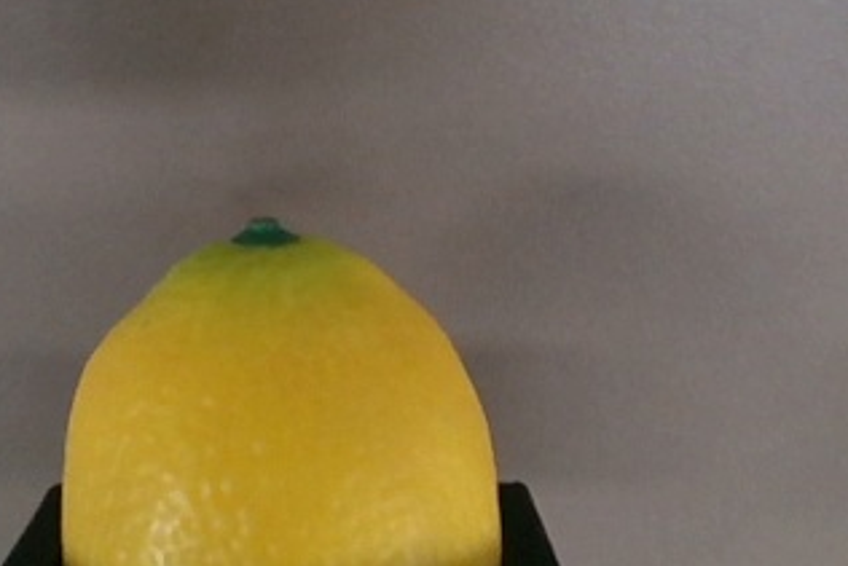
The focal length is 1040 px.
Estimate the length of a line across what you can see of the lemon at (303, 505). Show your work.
Actual size ≈ 5.5 cm
Opposite edges: (65, 505), (495, 505)
Size in the image = 495 - 65 = 430 px
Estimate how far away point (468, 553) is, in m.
0.128
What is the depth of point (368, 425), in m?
0.126
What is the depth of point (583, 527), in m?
0.215
